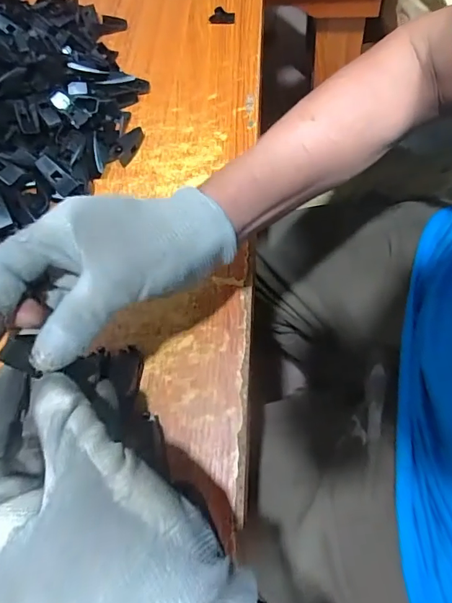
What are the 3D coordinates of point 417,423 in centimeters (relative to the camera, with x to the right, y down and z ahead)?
(16.1, 8.8, 39.2)

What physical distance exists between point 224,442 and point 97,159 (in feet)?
0.851

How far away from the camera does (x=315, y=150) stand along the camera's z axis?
281mm

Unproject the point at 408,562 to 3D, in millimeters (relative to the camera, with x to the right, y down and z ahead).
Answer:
(141, 177, 388)

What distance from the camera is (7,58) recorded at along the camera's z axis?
384mm

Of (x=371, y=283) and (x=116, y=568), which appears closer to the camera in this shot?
(x=116, y=568)

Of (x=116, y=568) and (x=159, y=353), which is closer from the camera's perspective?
(x=116, y=568)

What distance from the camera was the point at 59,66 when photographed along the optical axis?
1.345 feet

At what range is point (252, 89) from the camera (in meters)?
0.426

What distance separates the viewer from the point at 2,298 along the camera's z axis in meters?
0.247

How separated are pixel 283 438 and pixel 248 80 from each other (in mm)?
353

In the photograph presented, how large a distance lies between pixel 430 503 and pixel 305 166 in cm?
27.1

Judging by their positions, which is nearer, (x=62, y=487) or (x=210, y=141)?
(x=62, y=487)

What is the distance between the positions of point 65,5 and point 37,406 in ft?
1.513

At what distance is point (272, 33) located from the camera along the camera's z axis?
4.189ft

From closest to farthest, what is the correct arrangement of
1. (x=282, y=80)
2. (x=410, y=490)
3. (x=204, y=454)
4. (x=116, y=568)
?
(x=116, y=568)
(x=204, y=454)
(x=410, y=490)
(x=282, y=80)

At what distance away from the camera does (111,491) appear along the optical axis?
0.221m

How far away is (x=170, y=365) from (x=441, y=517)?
227 millimetres

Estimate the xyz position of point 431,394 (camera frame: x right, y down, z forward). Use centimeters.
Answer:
(16.5, 6.3, 36.8)

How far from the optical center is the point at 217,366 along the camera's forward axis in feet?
1.172

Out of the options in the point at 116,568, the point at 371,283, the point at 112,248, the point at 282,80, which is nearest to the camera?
the point at 116,568

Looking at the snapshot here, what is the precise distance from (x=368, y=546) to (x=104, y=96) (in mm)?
460

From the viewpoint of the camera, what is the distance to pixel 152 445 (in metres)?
0.338
